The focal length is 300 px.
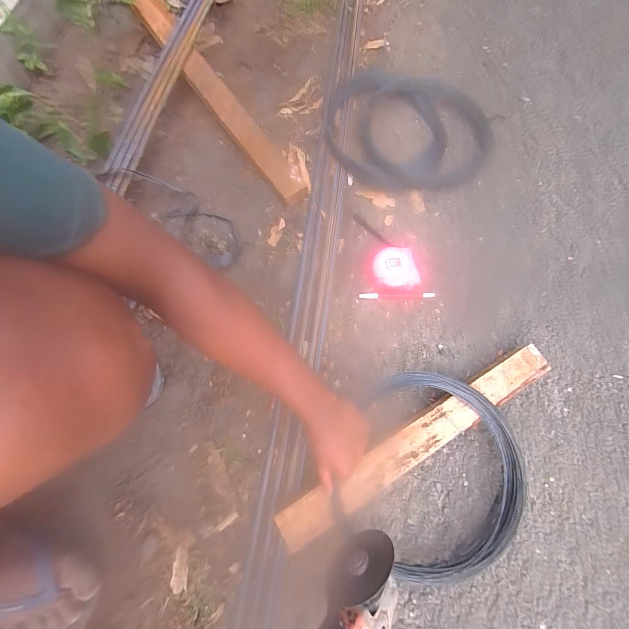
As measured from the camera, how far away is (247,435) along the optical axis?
51.0 centimetres

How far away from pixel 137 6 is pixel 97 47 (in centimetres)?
15.7

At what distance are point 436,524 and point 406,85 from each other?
89.8 cm

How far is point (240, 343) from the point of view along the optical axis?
1.089 ft

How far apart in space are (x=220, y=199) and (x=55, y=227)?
0.507 metres

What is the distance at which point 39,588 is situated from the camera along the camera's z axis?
0.410 m

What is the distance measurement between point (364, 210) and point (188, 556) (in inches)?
27.17

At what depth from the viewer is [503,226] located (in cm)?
63.0

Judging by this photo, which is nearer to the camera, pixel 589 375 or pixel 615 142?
pixel 589 375

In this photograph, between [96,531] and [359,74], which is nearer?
[96,531]

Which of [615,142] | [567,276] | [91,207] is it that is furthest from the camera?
[615,142]

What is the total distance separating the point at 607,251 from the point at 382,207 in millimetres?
460

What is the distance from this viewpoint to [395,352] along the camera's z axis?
0.565 meters

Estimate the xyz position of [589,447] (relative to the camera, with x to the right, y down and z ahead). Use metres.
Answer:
(0.460, 0.223, 0.505)

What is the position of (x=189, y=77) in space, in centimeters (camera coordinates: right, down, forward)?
(-28.7, -54.5, 69.3)

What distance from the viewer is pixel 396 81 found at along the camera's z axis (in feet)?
2.356

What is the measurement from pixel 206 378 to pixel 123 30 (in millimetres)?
943

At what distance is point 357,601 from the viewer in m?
0.343

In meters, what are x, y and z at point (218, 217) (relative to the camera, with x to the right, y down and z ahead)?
(-0.202, -0.203, 0.635)

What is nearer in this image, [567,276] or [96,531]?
[96,531]

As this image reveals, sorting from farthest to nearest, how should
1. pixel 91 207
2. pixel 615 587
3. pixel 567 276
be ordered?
pixel 567 276 > pixel 615 587 > pixel 91 207

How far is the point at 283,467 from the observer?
0.498 metres

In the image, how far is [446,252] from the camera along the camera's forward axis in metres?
0.621
